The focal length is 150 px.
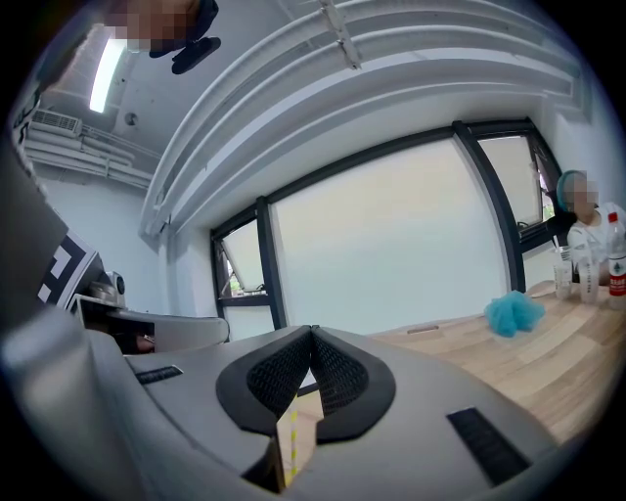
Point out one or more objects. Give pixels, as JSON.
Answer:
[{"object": "blue fluffy ball", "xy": [514, 313]}]

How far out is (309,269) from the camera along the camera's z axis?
106.3 cm

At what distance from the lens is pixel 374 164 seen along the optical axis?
0.901m

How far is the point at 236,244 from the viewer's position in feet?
4.985

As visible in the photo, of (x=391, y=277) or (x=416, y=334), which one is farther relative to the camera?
(x=391, y=277)

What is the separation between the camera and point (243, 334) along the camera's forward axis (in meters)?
1.331

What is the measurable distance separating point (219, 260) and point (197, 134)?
130.7cm

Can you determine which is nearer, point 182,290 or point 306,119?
point 306,119

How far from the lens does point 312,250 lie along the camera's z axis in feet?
3.485

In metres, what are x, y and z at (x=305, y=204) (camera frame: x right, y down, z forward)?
(-0.058, -0.361, 1.118)

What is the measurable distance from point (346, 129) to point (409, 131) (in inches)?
17.79

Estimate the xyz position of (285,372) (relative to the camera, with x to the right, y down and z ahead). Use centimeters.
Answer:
(-1.6, 7.0, 7.0)

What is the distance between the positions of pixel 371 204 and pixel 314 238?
455 mm

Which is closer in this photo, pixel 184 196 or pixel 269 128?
pixel 269 128

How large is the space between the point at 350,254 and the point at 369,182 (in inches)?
19.98

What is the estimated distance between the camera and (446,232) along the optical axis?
688 mm

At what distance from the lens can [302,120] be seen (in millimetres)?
771

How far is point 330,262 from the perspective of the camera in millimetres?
997
